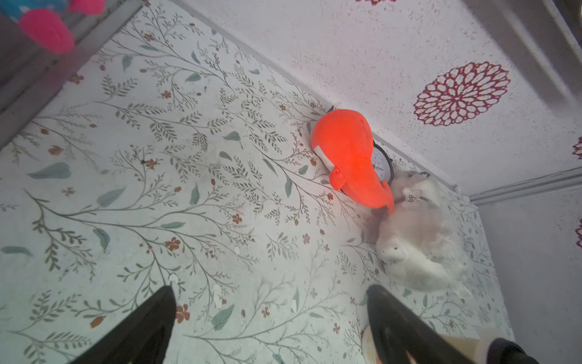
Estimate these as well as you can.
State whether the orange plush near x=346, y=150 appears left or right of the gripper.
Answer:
Right
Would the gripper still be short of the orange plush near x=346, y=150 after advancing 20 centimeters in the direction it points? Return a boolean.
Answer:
True
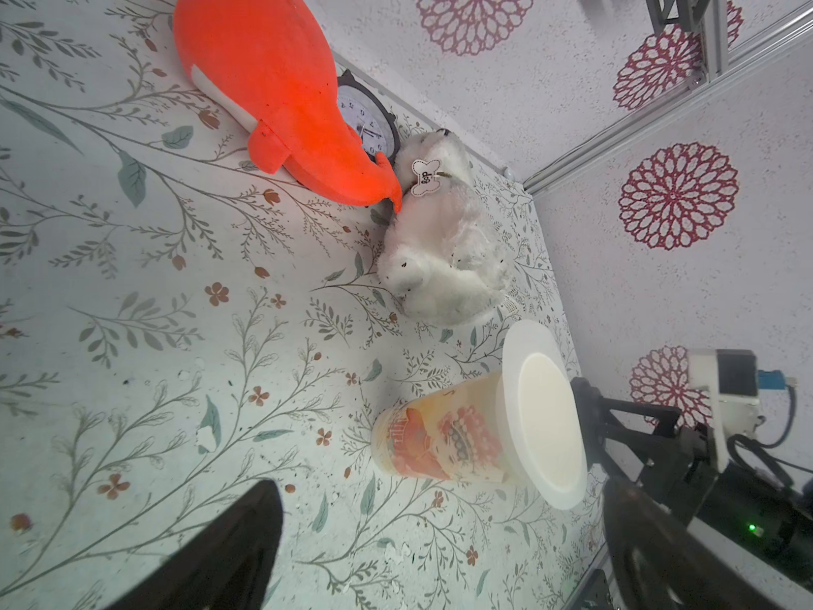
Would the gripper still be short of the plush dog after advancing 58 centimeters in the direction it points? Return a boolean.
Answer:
False
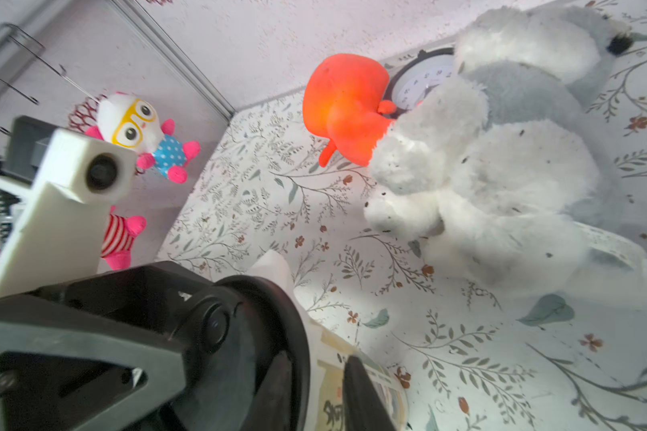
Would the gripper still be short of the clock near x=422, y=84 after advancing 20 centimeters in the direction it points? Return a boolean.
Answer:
True
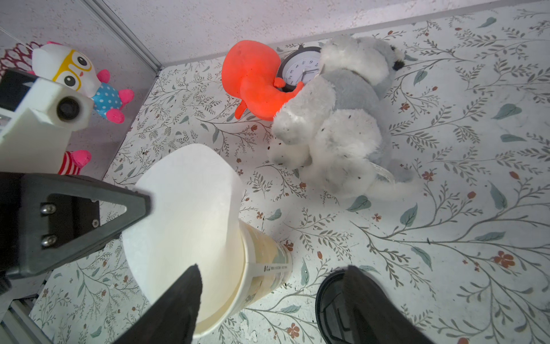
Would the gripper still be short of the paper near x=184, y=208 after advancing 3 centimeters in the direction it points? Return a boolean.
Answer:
True
